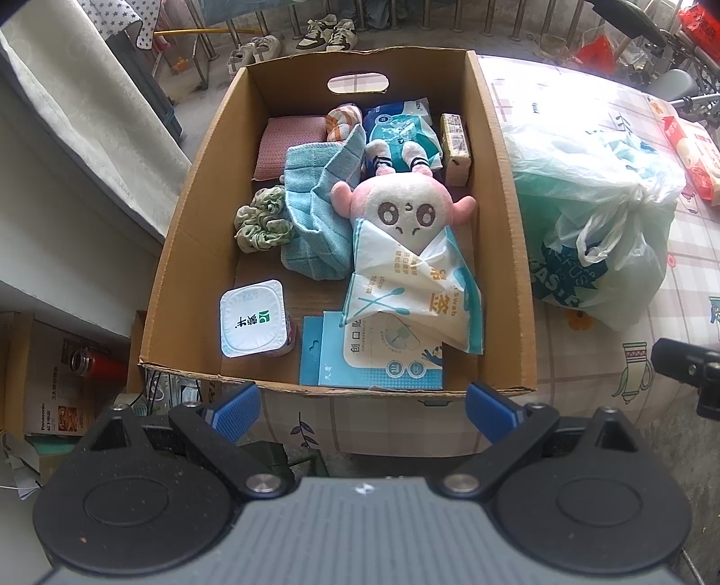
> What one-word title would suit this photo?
Assortment
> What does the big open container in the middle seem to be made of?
It looks like brown cardboard.
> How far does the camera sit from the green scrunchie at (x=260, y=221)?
Approximately 33.5 cm
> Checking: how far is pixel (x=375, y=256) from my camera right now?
Approximately 27.2 cm
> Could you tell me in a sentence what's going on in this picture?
A robot gripper with two blue-tipped fingers is poised at an open box holding a plush toy, a folded cloth, a scrunchie and various small packages, on a table with a patterned cover.
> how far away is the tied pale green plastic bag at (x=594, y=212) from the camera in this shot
Approximately 21.8 cm
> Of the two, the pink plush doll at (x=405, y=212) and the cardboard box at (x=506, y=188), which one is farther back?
The pink plush doll
